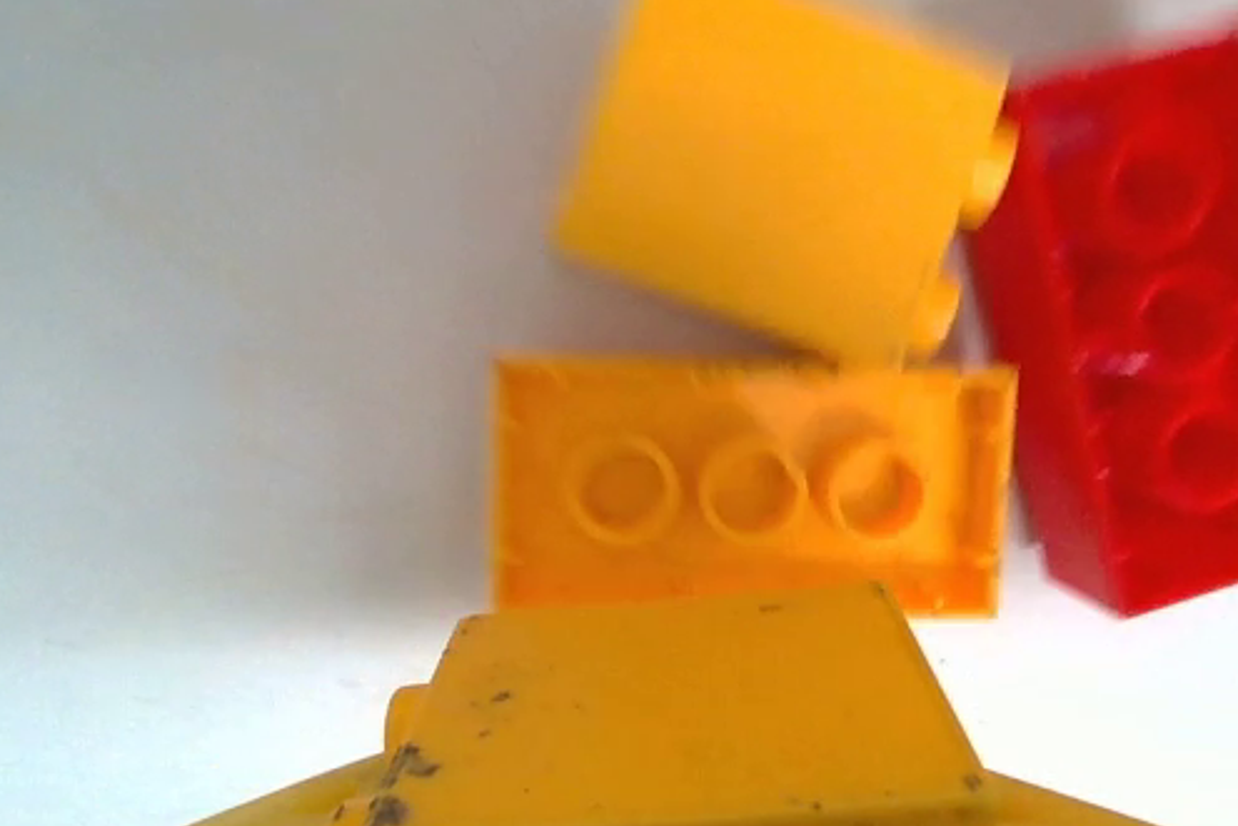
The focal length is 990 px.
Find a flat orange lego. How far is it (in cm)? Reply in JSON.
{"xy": [747, 487], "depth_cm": 12.1}
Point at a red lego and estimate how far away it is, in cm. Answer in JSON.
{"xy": [1159, 328], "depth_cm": 11.5}
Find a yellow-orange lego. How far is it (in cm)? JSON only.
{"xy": [685, 809], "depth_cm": 5.8}
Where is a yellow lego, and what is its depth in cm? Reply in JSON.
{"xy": [772, 150], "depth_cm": 9.7}
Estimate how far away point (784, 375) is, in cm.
11.7
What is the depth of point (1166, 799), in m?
0.145
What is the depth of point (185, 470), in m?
0.125
